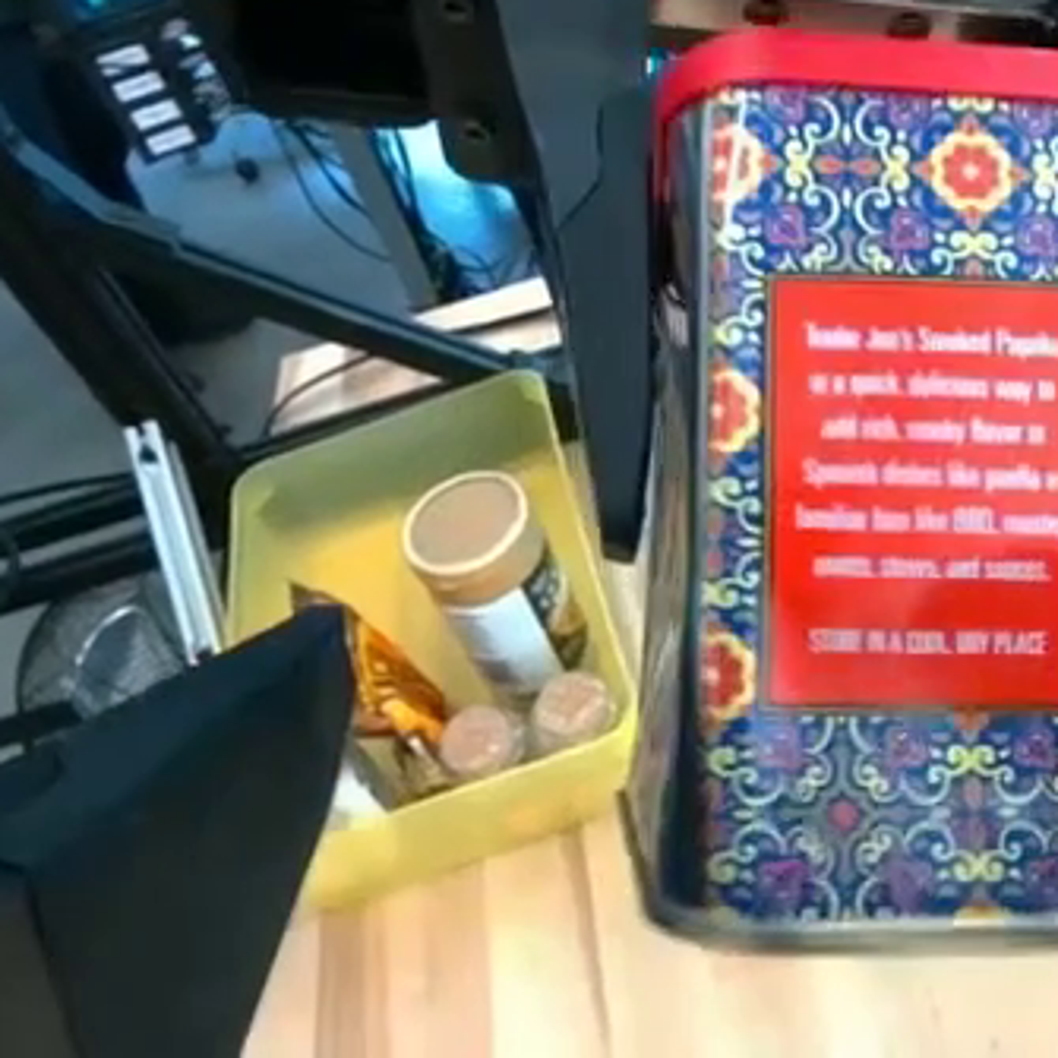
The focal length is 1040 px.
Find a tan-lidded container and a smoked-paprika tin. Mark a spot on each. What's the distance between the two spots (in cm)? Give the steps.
Tan-lidded container: pixel (478, 554), depth ≈ 43.7 cm
Smoked-paprika tin: pixel (892, 772), depth ≈ 8.4 cm
Gap across the image ≈ 8.9 cm
Depth gap = 43.7 - 8.4 = 35.3 cm
Distance = √(gap across the image² + depth gap²) = √(8.9² + 35.3²) = 36.4 cm
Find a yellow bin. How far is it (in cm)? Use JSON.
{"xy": [323, 500], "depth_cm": 61.2}
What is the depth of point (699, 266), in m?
0.09
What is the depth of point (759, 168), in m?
0.09
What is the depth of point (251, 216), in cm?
292.6
